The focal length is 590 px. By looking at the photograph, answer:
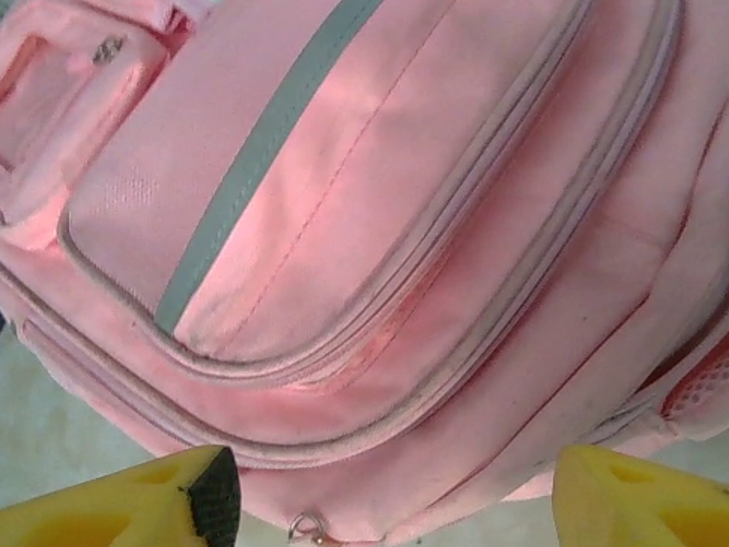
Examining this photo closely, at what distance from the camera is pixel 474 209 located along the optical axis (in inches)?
7.01

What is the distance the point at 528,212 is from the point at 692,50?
0.078 metres

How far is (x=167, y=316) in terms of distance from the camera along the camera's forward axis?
0.188 meters

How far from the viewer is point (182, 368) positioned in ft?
0.601

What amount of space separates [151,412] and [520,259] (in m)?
0.138

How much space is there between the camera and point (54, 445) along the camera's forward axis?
1.373ft

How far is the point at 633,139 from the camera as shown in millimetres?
182

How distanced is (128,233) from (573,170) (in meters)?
0.155

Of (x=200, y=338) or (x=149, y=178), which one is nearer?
(x=200, y=338)

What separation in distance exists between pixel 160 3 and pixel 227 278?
0.568 ft

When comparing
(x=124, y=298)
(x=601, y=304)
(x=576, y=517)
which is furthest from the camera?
(x=124, y=298)

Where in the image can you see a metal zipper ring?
[304,532]

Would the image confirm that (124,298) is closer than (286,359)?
No

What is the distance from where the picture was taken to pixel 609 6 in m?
0.191

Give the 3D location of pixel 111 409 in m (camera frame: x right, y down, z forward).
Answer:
(-0.094, 0.051, 0.226)

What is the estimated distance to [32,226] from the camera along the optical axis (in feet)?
0.855

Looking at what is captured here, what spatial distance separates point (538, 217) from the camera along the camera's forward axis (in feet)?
0.588

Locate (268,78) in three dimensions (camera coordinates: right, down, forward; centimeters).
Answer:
(-3.6, -7.4, 22.2)
